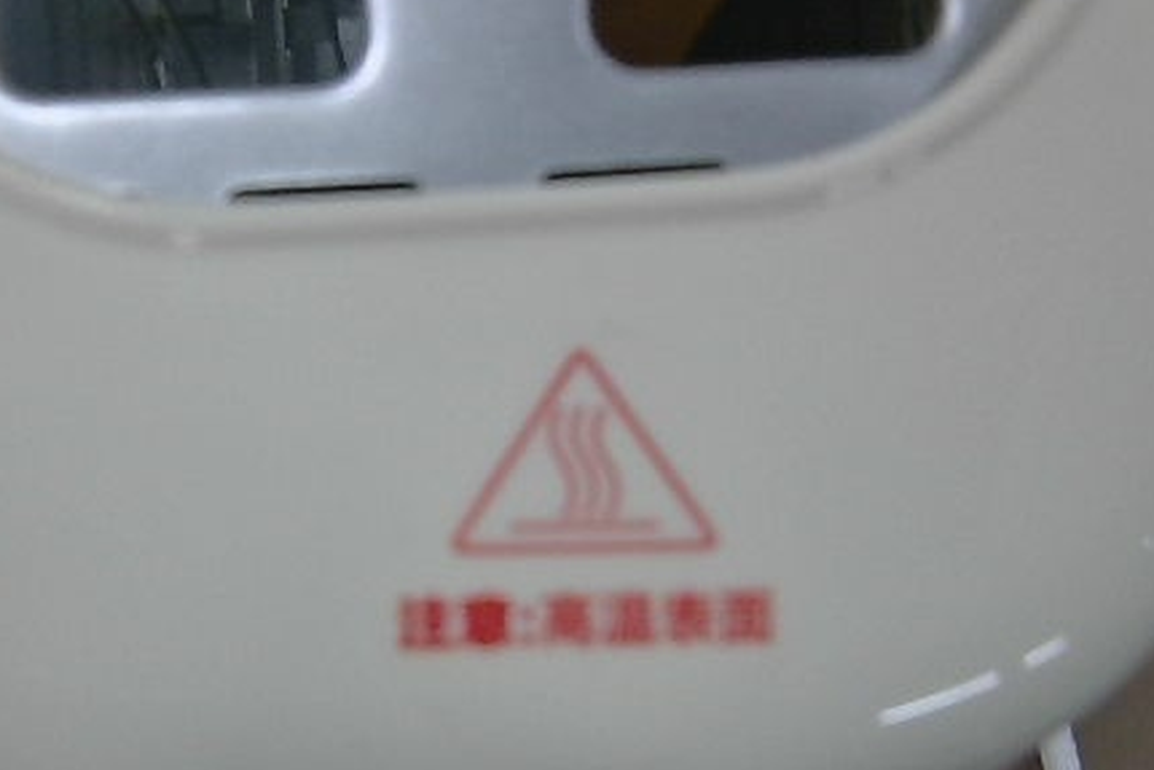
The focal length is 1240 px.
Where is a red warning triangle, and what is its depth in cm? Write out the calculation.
Location: (581, 484)
Opposite edges: (585, 352), (585, 554)
Size in pixels = 554 − 352 = 202 px
True size ≈ 1.4 cm
Depth = focal length × true size / size in pixels = 1240 × 1.4 / 202 = 8.6 cm
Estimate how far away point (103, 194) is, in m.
0.083
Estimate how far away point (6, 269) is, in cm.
8.3
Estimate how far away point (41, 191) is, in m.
0.083
